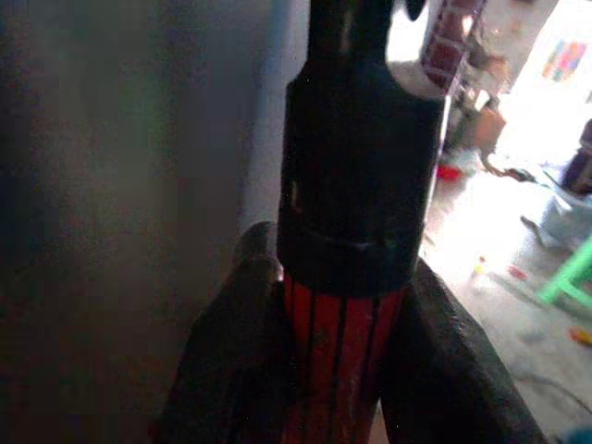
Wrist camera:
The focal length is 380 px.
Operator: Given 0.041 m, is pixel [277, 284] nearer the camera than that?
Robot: No.
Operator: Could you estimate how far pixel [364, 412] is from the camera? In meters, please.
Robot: ~0.073 m.
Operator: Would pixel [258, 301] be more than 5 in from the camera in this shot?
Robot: No.
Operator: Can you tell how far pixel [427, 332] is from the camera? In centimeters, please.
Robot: ~6.0 cm.
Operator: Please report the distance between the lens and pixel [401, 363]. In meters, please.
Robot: ~0.065 m.
